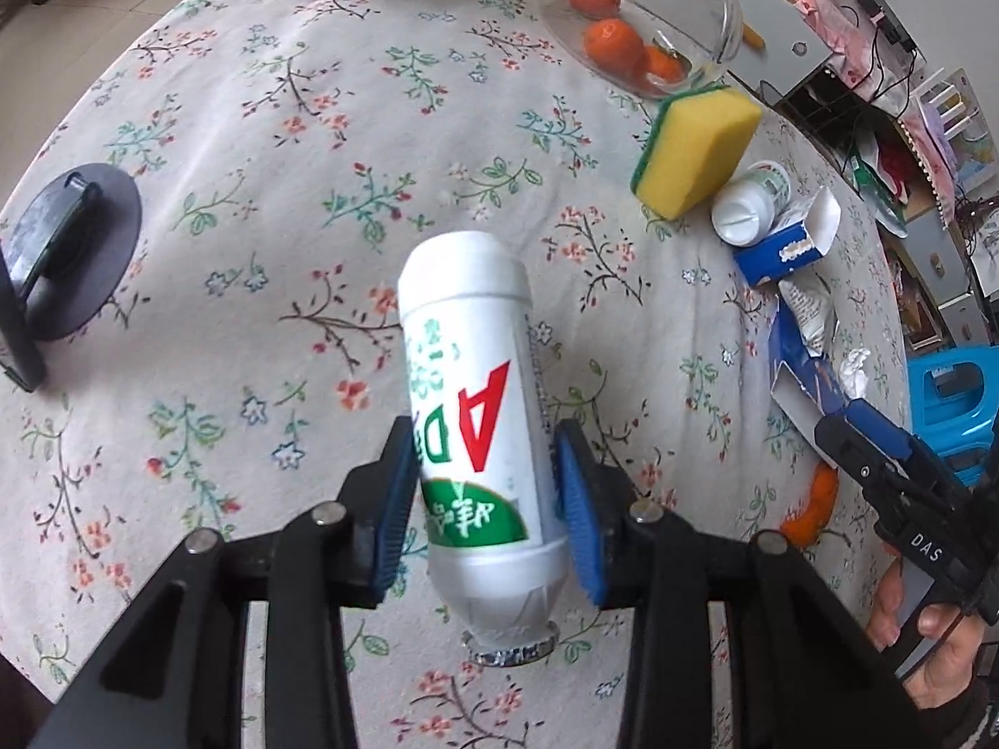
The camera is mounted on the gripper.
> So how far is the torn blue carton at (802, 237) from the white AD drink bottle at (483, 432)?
Around 20.6 cm
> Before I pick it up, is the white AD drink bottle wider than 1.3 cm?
Yes
